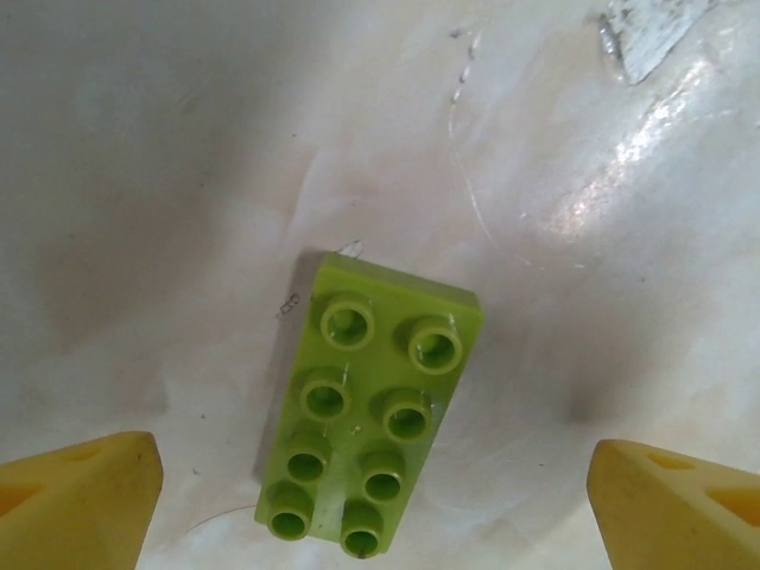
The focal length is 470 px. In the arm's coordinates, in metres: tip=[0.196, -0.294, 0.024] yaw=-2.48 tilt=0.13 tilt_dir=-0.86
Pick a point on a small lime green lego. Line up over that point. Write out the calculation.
Small lime green lego: at (388, 337)
Spot straight below the gripper: (376, 459)
Offset right in the picture ≈ 0.002 m
Offset up in the picture ≈ 0.027 m
Picture right, in the arm's axes = (cos(yaw), sin(yaw)) = (cos(-2.48), sin(-2.48)) = (-0.789, -0.614)
Picture up, in the arm's axes = (-sin(yaw), cos(yaw)) = (0.614, -0.789)
Move = offset right × picture right + offset up × picture up = 0.002 × (-0.789, -0.614) + 0.027 × (0.614, -0.789) = (0.015, -0.023) m
Target = tip + move = (0.196, -0.294) + (0.015, -0.023) = (0.211, -0.317) m
Distance to move = √(0.015² + (-0.023)²) = 0.027 m
Lined up before moving (within 0.02 m)? 0.027 ≥ 0.02, so no
